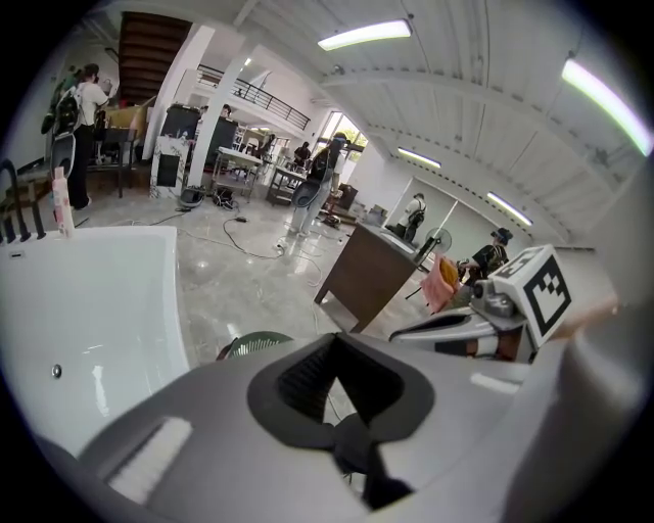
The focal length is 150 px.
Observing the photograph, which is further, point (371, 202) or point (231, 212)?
point (371, 202)

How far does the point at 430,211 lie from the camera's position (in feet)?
14.327

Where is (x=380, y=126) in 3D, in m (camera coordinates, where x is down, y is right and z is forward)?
(-3.315, 1.236, 3.035)

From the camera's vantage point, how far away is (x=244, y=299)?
93.7cm

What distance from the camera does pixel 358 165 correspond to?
5.292 meters

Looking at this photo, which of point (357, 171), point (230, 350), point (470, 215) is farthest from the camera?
point (357, 171)

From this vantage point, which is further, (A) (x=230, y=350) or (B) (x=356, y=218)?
(B) (x=356, y=218)

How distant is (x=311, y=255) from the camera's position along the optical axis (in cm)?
188.5

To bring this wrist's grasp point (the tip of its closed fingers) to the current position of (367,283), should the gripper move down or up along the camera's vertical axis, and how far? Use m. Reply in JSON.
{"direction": "down", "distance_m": 0.101}

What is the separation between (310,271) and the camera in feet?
5.242

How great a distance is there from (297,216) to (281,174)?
1226 mm

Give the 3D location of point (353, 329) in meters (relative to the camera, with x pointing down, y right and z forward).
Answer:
(0.515, 0.162, 1.066)

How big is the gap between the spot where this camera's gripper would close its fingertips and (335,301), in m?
1.306

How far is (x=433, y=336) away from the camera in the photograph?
0.120 meters

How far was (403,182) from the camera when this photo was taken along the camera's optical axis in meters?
4.619

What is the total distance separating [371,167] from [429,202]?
2.415m

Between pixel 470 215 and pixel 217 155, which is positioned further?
pixel 470 215

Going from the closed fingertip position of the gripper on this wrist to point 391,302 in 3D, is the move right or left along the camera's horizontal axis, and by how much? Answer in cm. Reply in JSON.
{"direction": "right", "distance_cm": 77.1}

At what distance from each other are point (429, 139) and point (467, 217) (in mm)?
2783

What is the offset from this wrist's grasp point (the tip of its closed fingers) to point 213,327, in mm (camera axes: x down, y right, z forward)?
(319, -649, 572)

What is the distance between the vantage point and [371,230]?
36.84 inches

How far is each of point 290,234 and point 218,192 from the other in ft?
4.410

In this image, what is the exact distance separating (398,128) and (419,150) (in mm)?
906

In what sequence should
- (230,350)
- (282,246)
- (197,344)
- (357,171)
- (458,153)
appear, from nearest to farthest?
(230,350) < (197,344) < (282,246) < (458,153) < (357,171)

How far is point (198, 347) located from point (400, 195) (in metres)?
5.715

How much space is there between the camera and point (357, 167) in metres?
5.307

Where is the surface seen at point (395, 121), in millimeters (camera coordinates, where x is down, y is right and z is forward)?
(-2973, 1396, 2504)
